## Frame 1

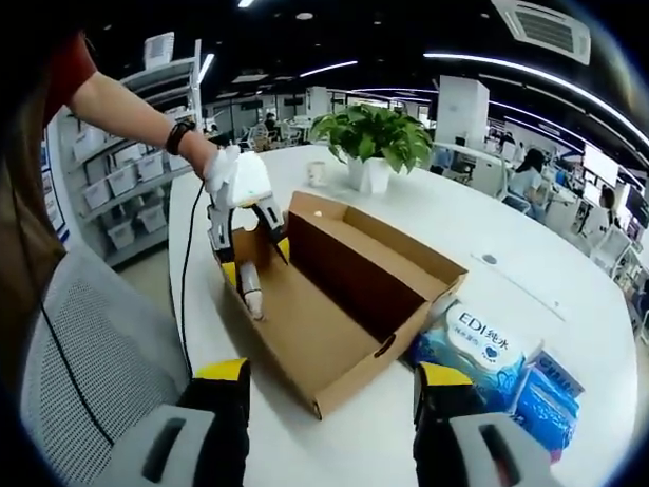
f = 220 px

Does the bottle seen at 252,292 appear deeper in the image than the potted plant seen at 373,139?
nope
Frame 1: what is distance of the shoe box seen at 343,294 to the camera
about 33.2 centimetres
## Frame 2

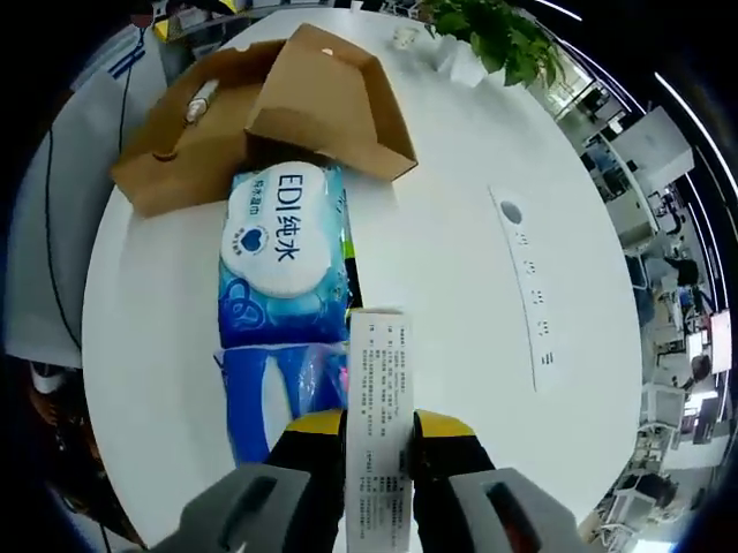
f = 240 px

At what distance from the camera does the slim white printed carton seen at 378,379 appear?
about 9.4 centimetres
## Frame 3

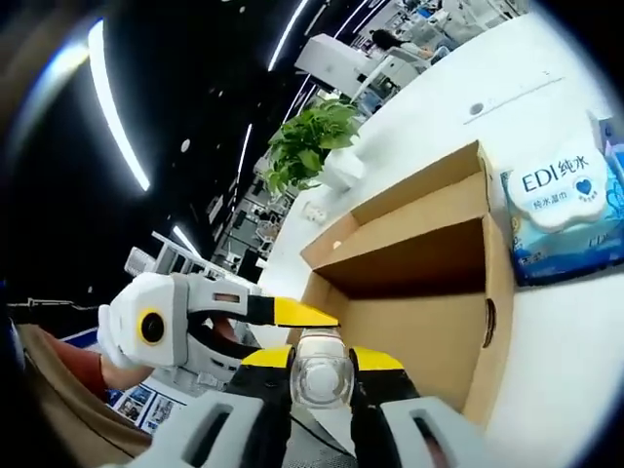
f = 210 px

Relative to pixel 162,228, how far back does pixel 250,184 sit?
about 310.0 centimetres
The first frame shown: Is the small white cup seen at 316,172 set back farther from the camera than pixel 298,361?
yep
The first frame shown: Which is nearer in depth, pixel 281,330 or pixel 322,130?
pixel 281,330
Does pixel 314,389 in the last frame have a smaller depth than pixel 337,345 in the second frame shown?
yep
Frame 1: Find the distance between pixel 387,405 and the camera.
about 19.2 centimetres
